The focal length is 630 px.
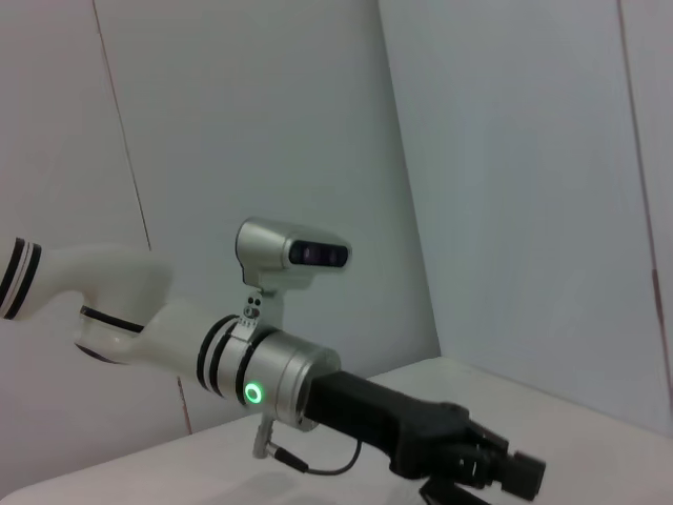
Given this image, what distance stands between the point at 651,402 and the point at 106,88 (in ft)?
2.206

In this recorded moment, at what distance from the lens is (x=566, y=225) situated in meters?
0.634

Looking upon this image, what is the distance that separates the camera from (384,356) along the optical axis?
91.4cm

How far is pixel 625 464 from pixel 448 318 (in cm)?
35.2

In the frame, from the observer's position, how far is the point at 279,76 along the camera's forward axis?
32.52 inches

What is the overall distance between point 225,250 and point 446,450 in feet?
1.568

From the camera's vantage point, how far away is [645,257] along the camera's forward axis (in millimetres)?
558

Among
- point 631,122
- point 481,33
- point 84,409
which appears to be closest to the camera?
point 631,122

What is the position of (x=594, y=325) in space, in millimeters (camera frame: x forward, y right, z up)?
(633, 248, -70)

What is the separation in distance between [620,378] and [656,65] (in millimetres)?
292

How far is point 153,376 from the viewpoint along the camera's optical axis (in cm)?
80.2

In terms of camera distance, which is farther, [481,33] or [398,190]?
[398,190]

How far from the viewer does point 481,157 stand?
2.393ft

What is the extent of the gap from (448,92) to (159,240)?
394mm

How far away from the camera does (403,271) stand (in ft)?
2.994

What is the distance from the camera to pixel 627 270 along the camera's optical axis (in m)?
0.580

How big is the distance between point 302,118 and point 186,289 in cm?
26.9

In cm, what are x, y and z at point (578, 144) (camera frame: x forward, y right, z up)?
(59.5, 21.8, 10.2)

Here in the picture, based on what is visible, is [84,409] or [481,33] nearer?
[481,33]

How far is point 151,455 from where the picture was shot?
764mm

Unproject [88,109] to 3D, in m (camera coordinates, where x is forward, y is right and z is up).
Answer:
(0.751, -0.298, 0.169)

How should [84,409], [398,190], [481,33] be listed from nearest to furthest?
[481,33]
[84,409]
[398,190]

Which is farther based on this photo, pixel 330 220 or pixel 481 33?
pixel 330 220
